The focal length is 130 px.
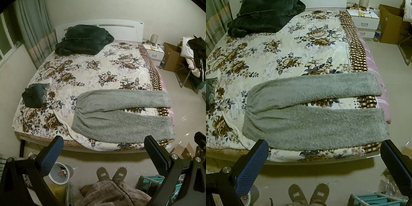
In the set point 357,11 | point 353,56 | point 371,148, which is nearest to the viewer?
point 371,148

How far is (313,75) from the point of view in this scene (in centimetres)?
89.7

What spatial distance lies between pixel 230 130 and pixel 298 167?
0.63 meters

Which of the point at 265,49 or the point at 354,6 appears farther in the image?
the point at 354,6

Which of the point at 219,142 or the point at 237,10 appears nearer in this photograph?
the point at 219,142

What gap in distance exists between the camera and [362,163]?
1.02 m

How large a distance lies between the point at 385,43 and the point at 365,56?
51.55 inches

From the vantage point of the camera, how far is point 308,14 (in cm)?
142.9

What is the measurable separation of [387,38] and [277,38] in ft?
5.50

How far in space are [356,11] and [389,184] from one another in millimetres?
2150

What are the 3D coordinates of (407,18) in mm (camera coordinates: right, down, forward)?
(1260, -1122, 1132)

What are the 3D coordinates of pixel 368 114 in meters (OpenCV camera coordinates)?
(0.345, 0.070, 0.723)

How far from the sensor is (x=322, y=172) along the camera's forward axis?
1.02 meters

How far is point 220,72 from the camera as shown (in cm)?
95.5

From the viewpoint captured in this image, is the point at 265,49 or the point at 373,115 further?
the point at 265,49

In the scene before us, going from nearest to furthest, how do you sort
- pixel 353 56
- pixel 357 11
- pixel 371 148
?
1. pixel 371 148
2. pixel 353 56
3. pixel 357 11

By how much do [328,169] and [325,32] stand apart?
1.26m

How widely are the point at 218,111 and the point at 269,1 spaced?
1.36m

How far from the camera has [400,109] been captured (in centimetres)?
124.0

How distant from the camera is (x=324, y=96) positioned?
0.79 meters

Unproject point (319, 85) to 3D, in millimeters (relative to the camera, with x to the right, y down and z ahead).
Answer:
(63, -107, 839)

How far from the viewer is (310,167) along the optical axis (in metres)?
1.05

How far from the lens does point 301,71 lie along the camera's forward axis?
3.080ft
